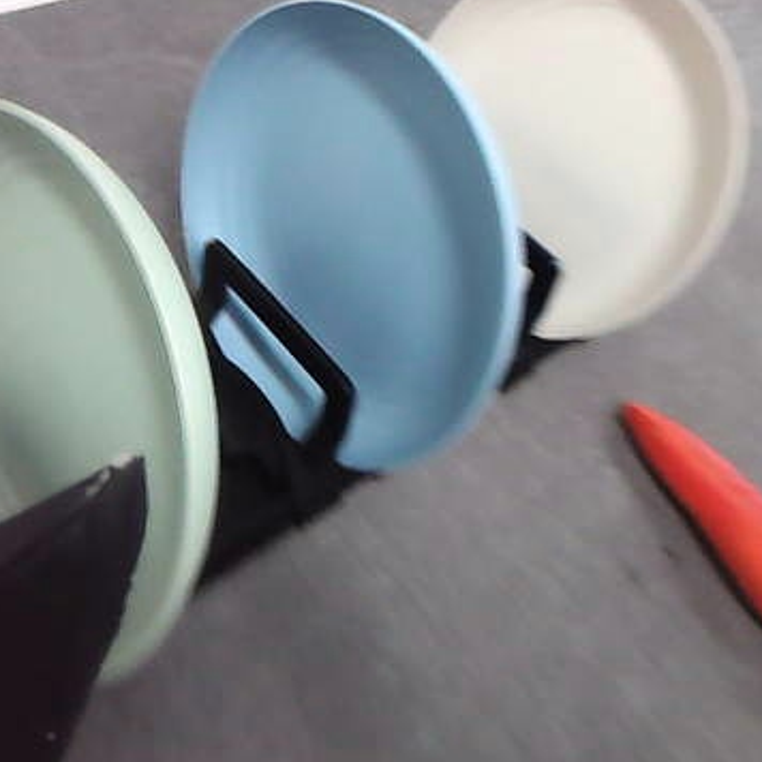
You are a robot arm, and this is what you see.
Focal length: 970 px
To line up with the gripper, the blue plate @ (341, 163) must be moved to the right in this image.
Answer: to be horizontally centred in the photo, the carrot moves left.
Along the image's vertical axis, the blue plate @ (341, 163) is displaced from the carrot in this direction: up.
